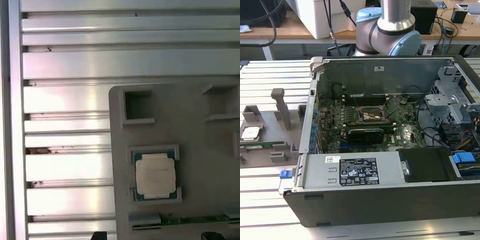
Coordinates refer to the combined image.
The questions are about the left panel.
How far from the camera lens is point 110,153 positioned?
1.022ft

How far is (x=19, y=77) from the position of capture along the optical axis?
12.72 inches

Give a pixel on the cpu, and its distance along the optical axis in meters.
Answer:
[155,176], 0.288 meters

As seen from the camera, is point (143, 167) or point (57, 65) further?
point (57, 65)

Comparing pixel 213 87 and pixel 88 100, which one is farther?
pixel 88 100

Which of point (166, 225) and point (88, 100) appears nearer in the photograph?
point (166, 225)

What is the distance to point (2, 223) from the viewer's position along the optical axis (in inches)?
12.20

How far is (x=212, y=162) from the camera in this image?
0.301 meters

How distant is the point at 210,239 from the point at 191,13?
0.890 feet

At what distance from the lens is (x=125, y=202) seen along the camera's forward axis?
0.300m

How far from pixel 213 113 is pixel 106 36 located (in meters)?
0.154

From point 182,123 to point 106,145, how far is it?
0.092 metres

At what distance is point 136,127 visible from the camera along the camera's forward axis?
1.005 ft

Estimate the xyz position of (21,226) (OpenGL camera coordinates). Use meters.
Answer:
(-0.114, -0.124, -0.310)

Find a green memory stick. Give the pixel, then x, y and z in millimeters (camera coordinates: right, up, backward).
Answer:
(194, 221), at (83, -113, -286)

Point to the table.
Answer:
(65,107)

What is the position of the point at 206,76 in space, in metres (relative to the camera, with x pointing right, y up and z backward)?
(0.102, 0.052, -0.314)

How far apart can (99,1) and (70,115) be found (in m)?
0.139

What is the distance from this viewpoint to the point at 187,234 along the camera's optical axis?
296 millimetres

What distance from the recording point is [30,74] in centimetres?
32.4
